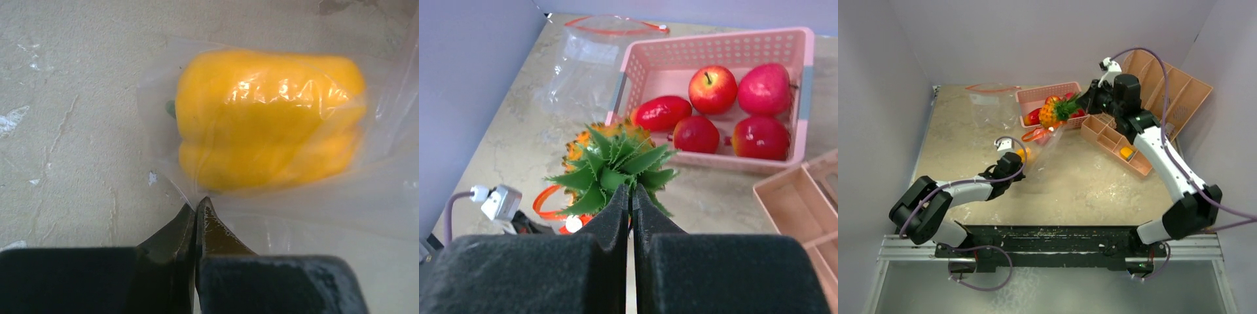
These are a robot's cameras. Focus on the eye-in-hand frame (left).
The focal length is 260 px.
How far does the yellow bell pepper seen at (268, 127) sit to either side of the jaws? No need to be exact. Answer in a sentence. With respect to the gripper tips, the lateral displacement of the yellow bell pepper seen at (268, 127) is 4 cm right.
